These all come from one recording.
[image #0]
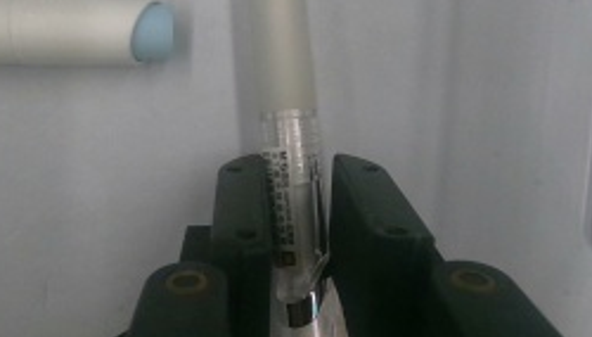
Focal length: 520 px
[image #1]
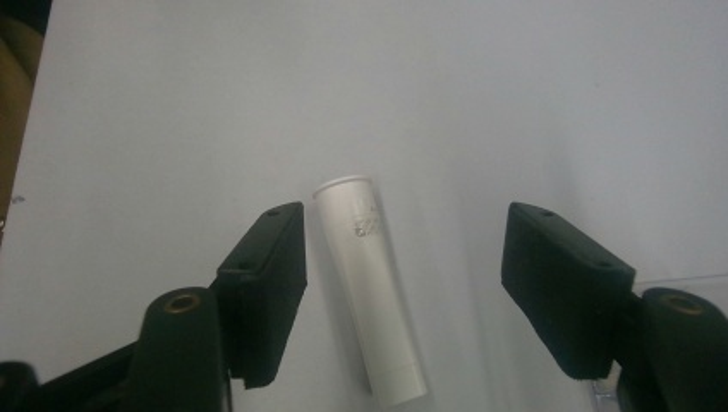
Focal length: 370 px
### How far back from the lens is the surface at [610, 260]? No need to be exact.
approximately 0.07 m

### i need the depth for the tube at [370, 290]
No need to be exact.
approximately 0.14 m

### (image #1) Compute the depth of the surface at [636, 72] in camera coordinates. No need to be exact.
approximately 0.21 m

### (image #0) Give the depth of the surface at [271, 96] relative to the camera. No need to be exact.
approximately 0.09 m

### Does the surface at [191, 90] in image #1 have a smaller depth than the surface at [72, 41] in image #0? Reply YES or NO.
NO

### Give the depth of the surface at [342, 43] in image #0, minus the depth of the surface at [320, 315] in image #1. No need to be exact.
-0.05 m

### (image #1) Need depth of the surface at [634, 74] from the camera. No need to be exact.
approximately 0.21 m

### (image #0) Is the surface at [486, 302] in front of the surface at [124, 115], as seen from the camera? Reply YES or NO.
YES

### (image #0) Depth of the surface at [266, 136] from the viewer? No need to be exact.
approximately 0.09 m

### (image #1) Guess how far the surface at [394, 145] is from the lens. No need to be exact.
approximately 0.18 m

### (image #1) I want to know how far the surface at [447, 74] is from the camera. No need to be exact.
approximately 0.20 m

